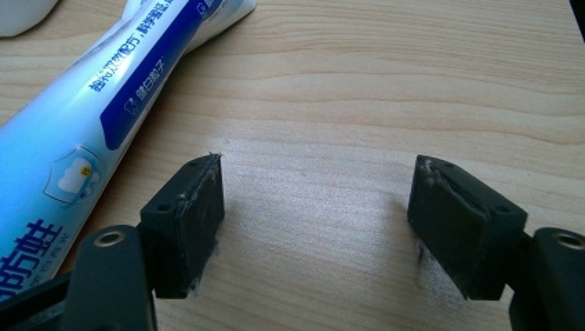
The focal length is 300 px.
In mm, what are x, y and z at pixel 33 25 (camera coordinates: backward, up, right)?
(-150, 70, -129)

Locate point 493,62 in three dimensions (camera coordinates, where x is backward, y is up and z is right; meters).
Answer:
(-0.142, 0.049, 0.096)

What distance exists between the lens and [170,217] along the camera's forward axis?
0.202 feet

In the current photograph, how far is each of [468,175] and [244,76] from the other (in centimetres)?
9.9

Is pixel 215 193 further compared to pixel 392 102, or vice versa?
pixel 392 102

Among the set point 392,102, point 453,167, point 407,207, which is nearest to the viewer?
point 453,167

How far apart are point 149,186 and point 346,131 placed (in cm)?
7.9

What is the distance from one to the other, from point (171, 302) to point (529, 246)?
0.311ft

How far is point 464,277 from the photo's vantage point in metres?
0.068

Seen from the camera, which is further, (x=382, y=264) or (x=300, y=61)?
(x=300, y=61)

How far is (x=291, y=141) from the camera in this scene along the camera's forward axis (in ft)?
0.394

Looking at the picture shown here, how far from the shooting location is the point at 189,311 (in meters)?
0.091

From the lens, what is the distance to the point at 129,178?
0.112 metres

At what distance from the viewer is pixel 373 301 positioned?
9.3 cm

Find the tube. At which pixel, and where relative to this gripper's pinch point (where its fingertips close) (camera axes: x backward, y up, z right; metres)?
(88,124), offset (0.031, 0.018, -0.064)

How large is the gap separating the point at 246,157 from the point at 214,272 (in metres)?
0.043

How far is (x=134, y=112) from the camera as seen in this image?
92mm

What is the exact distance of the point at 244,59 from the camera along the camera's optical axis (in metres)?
0.141
